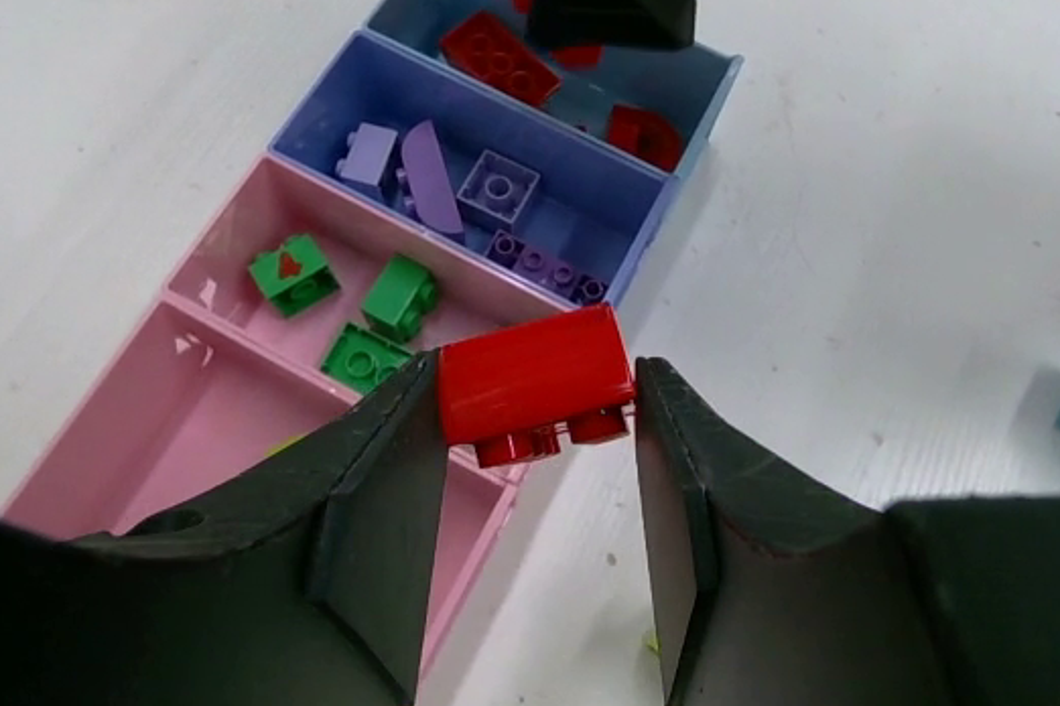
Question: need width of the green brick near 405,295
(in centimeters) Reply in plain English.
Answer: The width across the green brick near 405,295 works out to 2.8 cm.

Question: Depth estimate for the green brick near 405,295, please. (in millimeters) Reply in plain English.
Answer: Relative to the camera, the green brick near 405,295 sits at a depth of 365 mm.

